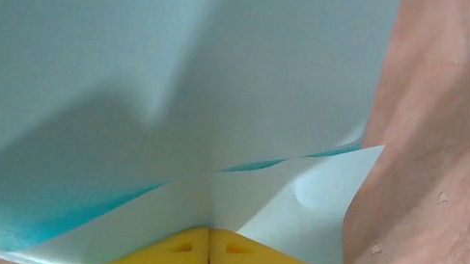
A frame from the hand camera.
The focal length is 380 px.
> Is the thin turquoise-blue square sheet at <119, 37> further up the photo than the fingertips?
yes
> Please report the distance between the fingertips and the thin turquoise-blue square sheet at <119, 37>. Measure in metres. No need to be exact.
0.06
